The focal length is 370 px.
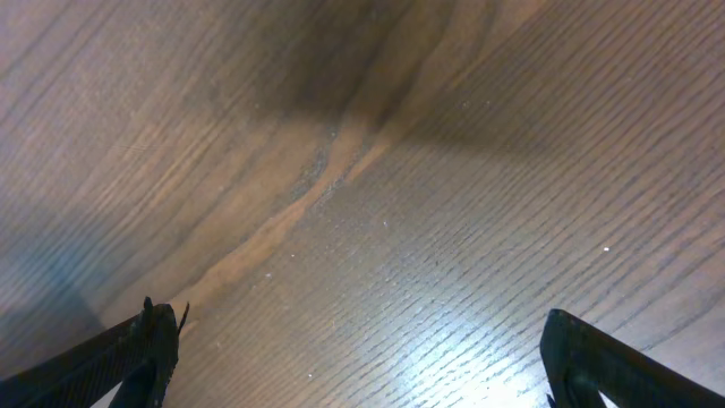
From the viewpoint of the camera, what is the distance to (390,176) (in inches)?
8.14

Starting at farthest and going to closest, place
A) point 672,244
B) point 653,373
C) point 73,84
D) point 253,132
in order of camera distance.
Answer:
point 73,84 > point 253,132 > point 672,244 > point 653,373

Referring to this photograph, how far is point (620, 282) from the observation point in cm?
18.4

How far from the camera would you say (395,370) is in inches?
8.44

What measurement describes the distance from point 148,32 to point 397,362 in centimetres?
25.9

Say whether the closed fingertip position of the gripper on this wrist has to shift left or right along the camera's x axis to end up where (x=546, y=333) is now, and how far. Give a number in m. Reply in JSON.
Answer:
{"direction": "right", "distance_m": 0.049}

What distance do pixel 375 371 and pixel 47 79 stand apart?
0.982ft

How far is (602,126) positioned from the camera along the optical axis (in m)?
0.181

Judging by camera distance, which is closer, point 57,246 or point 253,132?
point 253,132

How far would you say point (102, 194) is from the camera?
253 mm

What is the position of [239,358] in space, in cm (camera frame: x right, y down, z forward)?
(-7.8, 10.2, 23.8)

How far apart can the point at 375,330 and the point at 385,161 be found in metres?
0.099

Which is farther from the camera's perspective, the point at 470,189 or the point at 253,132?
the point at 253,132

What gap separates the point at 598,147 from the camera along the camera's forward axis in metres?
0.182

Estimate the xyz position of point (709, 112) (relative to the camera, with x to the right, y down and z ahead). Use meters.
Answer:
(0.164, -0.042, 0.170)

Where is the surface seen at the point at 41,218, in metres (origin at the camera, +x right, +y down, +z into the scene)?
(-0.234, 0.012, 0.268)

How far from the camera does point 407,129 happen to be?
20.3 cm

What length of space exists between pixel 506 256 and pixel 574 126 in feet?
0.244

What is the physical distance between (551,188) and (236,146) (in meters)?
0.181

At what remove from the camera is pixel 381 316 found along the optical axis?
21.4 centimetres

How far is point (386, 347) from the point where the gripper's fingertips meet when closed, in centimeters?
13.1

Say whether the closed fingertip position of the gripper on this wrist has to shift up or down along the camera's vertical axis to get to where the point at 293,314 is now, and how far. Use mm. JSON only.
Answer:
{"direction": "down", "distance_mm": 34}

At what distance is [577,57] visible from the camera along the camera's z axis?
0.181 metres

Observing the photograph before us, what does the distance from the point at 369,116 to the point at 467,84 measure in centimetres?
5.5

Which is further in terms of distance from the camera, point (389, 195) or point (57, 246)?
point (57, 246)

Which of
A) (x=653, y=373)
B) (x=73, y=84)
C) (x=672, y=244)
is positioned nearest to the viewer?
(x=653, y=373)

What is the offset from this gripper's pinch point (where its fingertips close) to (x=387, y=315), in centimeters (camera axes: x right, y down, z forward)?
(1.7, 3.1, 11.8)
